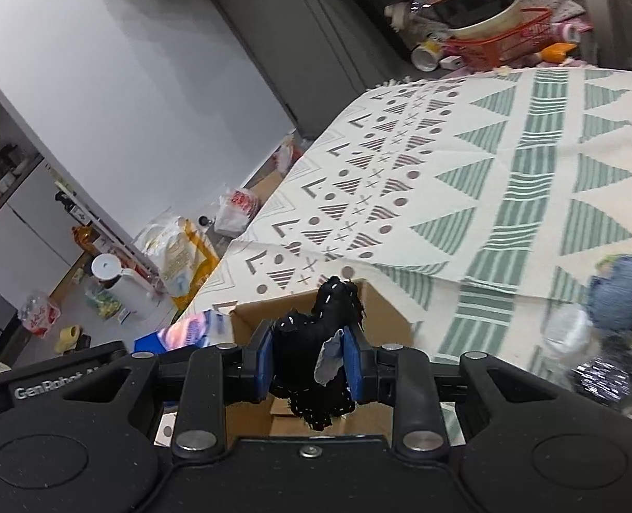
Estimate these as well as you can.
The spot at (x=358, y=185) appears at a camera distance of 543 millimeters.
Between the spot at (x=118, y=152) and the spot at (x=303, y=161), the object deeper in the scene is the spot at (x=118, y=152).
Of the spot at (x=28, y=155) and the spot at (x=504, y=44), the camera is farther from the spot at (x=28, y=155).
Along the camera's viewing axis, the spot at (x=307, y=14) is 1192 millimeters out.
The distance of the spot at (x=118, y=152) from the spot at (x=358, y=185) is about 1064 millimeters.
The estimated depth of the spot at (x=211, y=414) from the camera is 65 millimeters.
